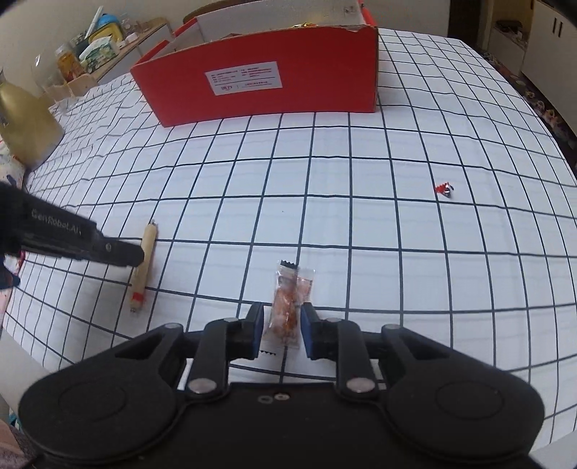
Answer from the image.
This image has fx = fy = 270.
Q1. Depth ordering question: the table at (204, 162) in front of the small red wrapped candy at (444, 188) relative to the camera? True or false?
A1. False.

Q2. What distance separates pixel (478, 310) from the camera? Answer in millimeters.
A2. 151 millimeters.

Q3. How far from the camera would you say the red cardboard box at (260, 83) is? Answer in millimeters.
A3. 247 millimeters.

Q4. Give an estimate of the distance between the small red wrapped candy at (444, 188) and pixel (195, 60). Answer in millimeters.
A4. 274 millimeters.

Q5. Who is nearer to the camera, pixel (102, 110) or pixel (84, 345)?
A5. Pixel (84, 345).

